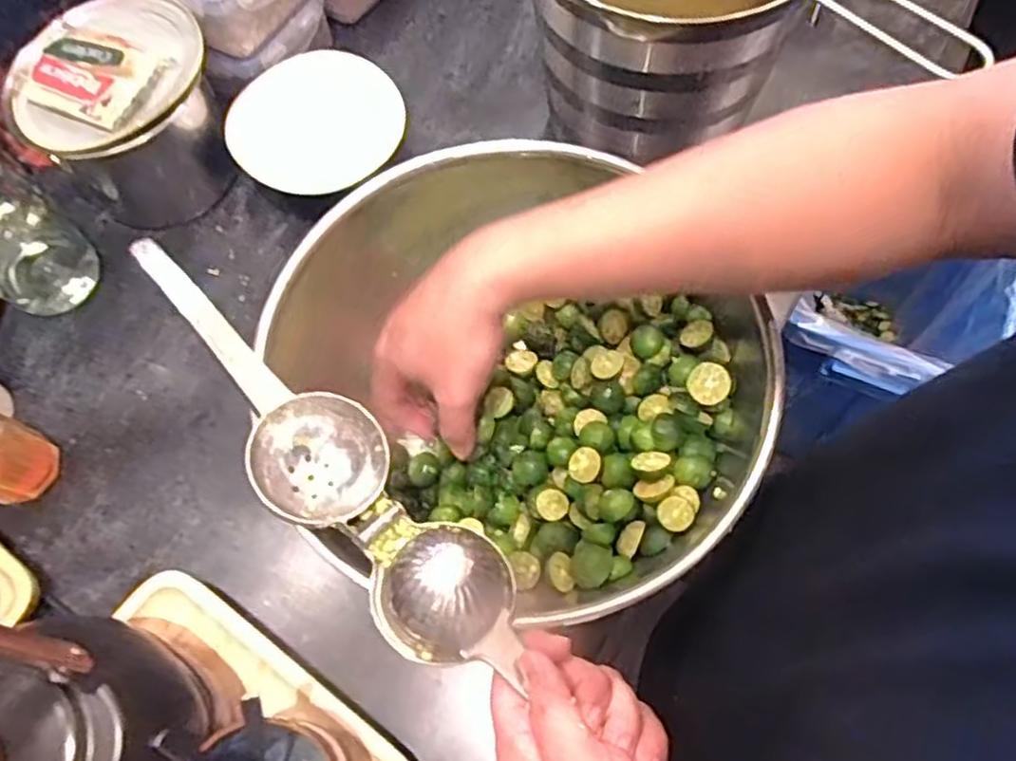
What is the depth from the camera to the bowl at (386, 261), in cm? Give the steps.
Edge pixels: (370, 179), (722, 538)
Real size across the line of sight ≈ 36.3 cm
Size in pixels = √((722 - 370)² + (538 - 179)²) = 503 px
Focal length ≈ 700 px
Depth = focal length · real size / size in pixels = 700 · 36.3 / 503 = 50.5 cm
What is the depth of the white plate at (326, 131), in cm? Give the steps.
Edge pixels: (224, 121), (406, 121)
Real size across the line of sight ≈ 15.4 cm
Size in pixels = 406 - 224 = 182 px
Depth = focal length · real size / size in pixels = 700 · 15.4 / 182 = 59.2 cm
